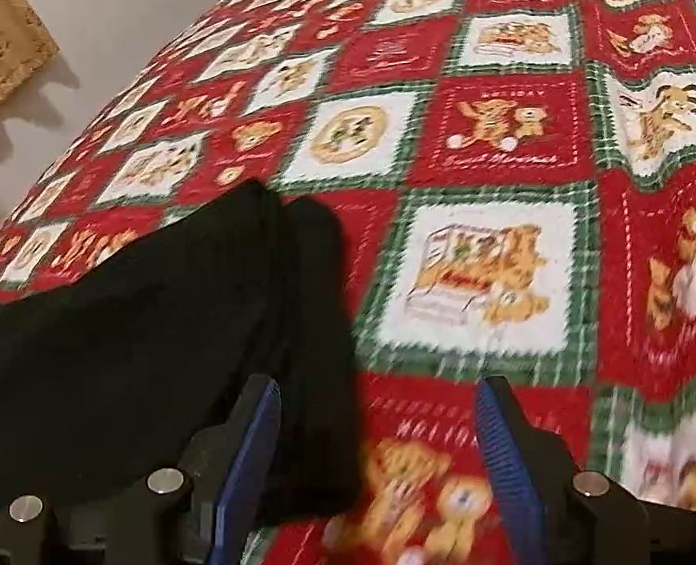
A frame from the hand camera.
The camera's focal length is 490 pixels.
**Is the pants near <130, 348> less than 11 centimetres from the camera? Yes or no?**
No.

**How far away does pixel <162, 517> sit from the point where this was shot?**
6.8 centimetres.

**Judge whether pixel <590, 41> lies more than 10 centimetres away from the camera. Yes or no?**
Yes.

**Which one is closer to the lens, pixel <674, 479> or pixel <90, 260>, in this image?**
Pixel <674, 479>.

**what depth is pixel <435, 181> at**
22.7 centimetres.

